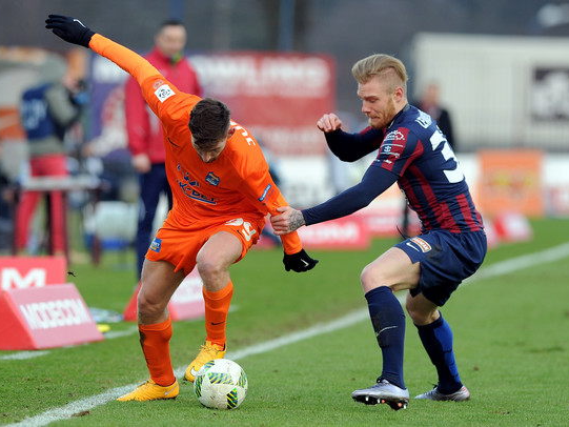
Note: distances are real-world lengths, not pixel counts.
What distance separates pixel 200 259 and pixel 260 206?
1.52 feet

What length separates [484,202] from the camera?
52625mm

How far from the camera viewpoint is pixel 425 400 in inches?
484

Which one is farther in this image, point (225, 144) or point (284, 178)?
point (284, 178)

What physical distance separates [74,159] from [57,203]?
2207 cm

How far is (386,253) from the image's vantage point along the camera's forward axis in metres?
11.7

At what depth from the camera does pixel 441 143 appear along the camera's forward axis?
11.8 metres

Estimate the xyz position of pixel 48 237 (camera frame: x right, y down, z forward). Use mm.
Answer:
(-2877, 289, 26250)

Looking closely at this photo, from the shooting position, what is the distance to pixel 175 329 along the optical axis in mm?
17625

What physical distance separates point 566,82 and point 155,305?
170ft

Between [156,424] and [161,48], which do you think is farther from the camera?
[161,48]

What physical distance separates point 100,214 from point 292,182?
19732 mm

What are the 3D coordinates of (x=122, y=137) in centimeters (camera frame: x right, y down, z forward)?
(-380, -179, 5037)

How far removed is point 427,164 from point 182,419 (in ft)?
6.74

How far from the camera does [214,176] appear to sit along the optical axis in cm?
1198

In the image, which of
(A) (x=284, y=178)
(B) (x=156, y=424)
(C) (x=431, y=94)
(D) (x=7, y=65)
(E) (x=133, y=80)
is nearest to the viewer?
(B) (x=156, y=424)

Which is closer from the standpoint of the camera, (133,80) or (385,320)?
(385,320)

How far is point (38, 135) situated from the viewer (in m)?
27.9

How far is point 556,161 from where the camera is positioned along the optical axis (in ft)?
181

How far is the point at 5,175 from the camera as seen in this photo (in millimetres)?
36969

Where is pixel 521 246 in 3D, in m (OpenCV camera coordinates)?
(4.11, 0.58, 37.37)

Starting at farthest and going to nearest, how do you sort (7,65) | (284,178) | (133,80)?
1. (284,178)
2. (7,65)
3. (133,80)

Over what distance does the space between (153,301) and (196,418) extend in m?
1.25
